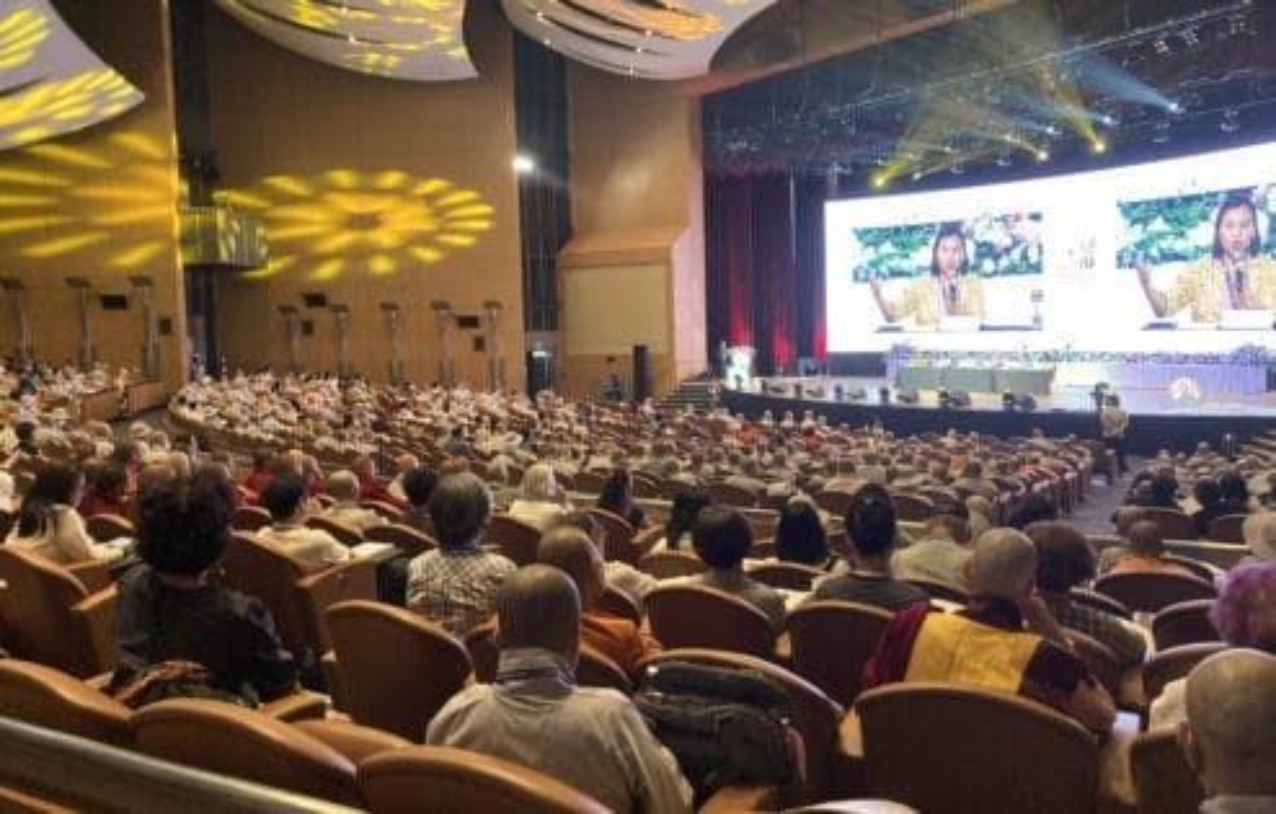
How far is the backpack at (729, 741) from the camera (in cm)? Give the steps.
Opposite edges: (633, 700), (792, 700)
Physical size ≈ 31.0 cm
Apparent size = 792 - 633 = 159 px
Focal length ≈ 1100 px
Depth = focal length · physical size / apparent size = 1100 · 31.0 / 159 = 214.5 cm
